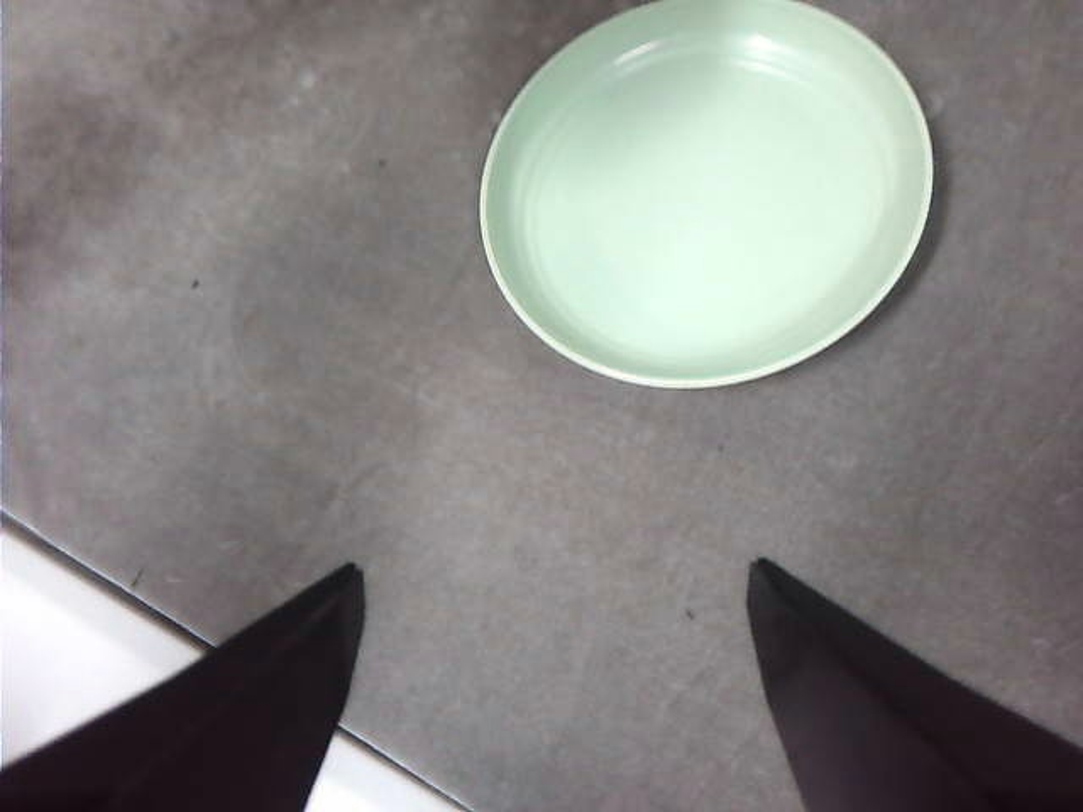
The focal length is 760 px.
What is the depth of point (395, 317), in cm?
38.9
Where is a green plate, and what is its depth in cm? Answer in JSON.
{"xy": [708, 176], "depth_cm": 37.1}
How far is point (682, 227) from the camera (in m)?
0.367
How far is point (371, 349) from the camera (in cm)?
38.7
